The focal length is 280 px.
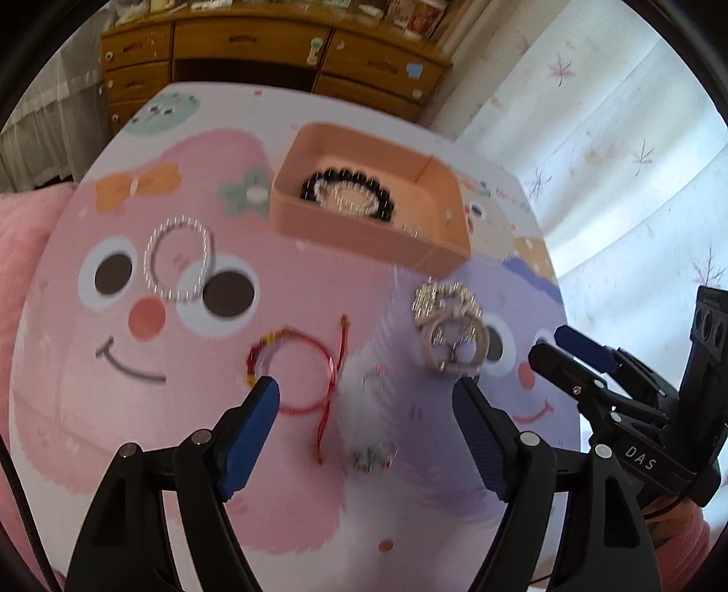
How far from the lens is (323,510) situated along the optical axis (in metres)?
0.162

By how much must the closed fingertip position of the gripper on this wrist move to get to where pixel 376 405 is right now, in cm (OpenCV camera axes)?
(1.1, 3.9, 7.5)

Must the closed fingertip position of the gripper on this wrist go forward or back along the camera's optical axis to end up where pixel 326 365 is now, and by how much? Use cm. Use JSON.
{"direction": "forward", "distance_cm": 7.3}

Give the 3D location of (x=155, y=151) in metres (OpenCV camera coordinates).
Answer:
(-0.234, -0.179, 0.214)

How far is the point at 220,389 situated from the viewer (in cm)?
17.1

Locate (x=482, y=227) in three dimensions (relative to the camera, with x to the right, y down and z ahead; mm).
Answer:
(160, -108, 337)

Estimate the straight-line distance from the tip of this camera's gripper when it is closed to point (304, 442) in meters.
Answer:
0.085

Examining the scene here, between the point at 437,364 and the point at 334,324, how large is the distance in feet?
0.289

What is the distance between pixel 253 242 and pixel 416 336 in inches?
6.33

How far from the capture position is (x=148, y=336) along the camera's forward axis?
0.163 metres

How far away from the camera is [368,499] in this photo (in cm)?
17.5

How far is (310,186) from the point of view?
243 mm

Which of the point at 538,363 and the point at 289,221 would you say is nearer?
the point at 538,363

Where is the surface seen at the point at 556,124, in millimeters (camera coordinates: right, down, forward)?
(369, -352, 347)

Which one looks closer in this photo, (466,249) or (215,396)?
(215,396)

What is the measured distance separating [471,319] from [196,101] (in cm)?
44.9

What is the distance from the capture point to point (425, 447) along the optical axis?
20.5 cm

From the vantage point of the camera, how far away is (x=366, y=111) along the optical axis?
359 millimetres

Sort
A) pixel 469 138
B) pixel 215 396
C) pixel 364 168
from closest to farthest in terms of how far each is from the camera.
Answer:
pixel 215 396 → pixel 364 168 → pixel 469 138

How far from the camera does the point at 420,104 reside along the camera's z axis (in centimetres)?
68.6

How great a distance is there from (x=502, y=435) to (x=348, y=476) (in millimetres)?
146

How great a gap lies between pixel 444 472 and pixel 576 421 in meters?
0.243

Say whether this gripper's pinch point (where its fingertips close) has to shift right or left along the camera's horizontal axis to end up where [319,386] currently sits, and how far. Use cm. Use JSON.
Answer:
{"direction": "left", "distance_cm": 3.1}

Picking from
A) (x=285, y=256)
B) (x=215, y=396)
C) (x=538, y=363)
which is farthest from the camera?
(x=285, y=256)

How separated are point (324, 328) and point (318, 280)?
0.134ft

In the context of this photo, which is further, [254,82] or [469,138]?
[254,82]

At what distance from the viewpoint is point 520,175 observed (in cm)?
45.6
